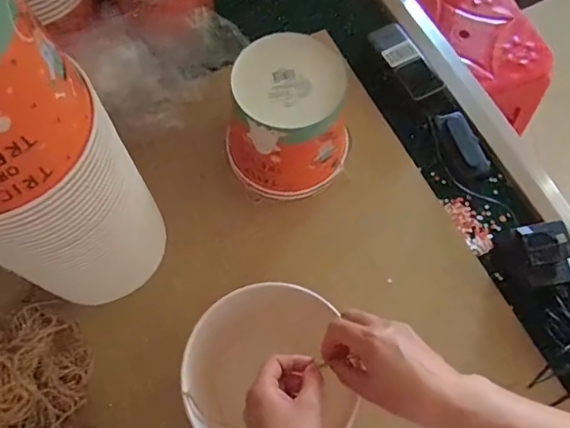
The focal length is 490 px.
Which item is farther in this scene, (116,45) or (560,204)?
(560,204)

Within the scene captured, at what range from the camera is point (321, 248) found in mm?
634

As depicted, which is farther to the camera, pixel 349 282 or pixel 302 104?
pixel 349 282

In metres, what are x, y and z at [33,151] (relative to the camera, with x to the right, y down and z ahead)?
(-0.167, -0.041, 0.329)

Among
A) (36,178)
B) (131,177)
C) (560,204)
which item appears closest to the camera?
(36,178)

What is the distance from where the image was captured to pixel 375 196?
2.132 ft

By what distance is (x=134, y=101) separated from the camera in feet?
2.08

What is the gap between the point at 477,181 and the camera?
0.67m

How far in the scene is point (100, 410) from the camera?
0.55 metres

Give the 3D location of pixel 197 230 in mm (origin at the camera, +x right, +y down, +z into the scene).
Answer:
(-113, 21, 638)

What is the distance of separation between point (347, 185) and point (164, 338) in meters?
0.30

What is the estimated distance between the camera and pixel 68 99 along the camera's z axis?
0.35m

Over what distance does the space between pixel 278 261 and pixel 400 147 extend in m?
0.24

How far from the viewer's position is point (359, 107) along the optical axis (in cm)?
70.9

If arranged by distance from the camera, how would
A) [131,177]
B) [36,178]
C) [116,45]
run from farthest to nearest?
[116,45] > [131,177] > [36,178]

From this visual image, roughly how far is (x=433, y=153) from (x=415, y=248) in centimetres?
14.5

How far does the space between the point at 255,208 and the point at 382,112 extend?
23.7cm

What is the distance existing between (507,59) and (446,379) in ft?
2.68

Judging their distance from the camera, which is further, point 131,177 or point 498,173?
point 498,173

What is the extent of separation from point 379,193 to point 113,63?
37.3 centimetres

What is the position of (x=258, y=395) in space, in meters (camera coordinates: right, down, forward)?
(-0.022, 0.148, 0.403)

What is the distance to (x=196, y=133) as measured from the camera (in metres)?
0.66

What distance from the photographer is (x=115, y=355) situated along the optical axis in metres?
0.58
